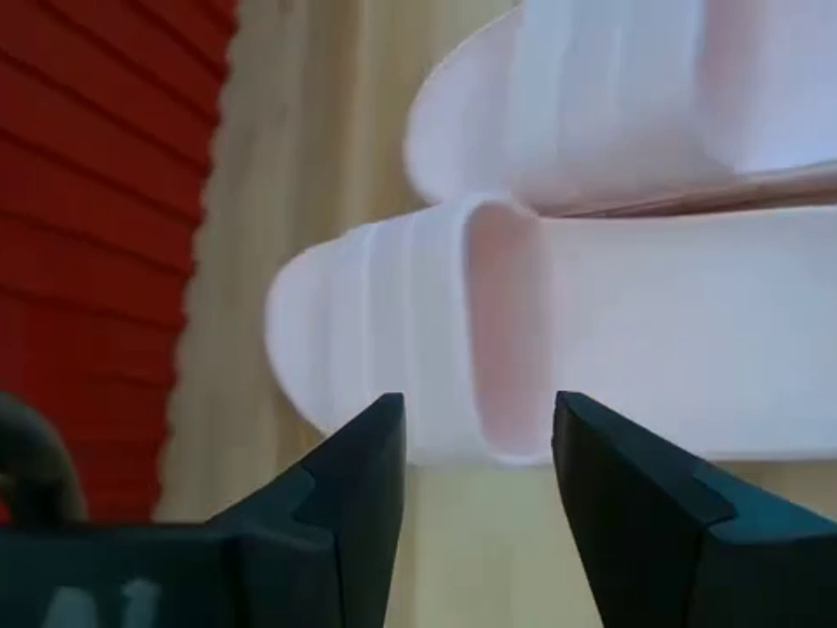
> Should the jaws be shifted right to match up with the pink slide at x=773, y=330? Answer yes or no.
Yes.
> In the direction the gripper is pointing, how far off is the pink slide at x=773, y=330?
Close to 6.5 centimetres.
